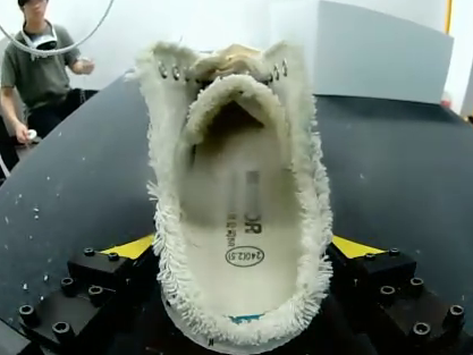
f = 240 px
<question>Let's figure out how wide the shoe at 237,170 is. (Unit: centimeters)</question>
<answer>I'd say 7.2 centimeters.</answer>
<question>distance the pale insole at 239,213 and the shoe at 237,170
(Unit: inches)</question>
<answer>Close to 1.1 inches.</answer>
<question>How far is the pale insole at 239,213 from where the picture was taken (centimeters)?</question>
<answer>It's about 11.8 centimeters away.</answer>
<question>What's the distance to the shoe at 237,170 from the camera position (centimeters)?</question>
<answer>Approximately 13.5 centimeters.</answer>
